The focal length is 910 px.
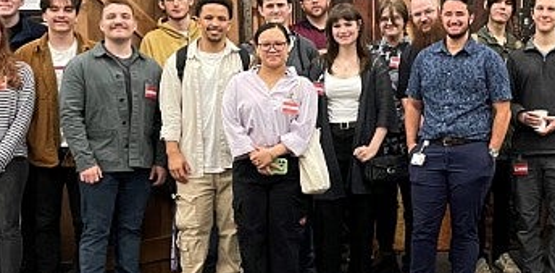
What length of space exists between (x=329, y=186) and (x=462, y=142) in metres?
0.70

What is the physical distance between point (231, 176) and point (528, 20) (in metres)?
2.99

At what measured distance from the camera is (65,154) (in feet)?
16.7

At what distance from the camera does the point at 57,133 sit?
16.5 feet

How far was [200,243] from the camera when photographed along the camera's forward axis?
4.80 m

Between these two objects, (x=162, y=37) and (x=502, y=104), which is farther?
(x=162, y=37)

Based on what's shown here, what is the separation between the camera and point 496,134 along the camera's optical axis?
4.43 m

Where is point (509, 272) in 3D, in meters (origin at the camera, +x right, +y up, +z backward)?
(1.36, -0.80, -5.27)

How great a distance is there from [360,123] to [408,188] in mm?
513

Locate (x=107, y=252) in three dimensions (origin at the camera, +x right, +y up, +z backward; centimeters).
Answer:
(-92, -63, -519)

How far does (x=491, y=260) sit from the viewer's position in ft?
17.6

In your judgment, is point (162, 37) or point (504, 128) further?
point (162, 37)

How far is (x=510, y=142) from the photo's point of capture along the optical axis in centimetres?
492

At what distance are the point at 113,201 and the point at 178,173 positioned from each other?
40 centimetres

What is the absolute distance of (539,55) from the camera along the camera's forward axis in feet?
15.1

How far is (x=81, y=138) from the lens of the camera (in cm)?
472

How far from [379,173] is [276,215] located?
621 mm

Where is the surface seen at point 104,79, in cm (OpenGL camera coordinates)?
(-87, 29, -475)

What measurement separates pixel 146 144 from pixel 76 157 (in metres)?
0.34

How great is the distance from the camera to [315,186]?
173 inches
